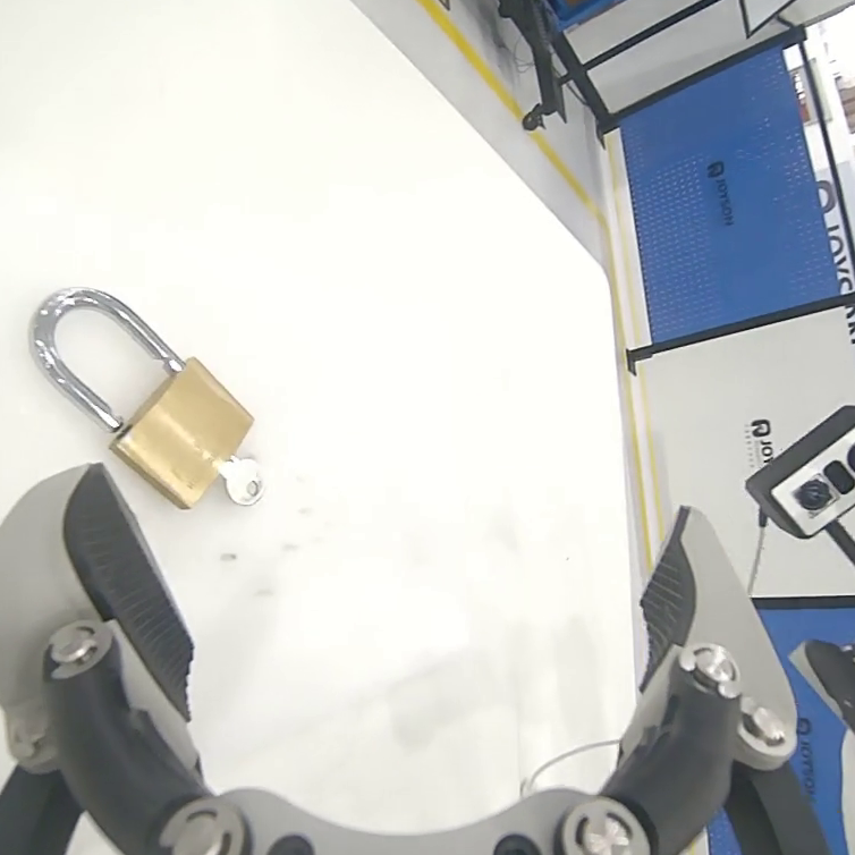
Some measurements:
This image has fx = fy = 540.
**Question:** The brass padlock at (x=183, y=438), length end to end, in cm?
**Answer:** 10.0 cm

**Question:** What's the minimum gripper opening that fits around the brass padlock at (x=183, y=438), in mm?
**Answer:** 39 mm

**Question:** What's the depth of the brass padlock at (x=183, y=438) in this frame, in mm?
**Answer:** 194 mm

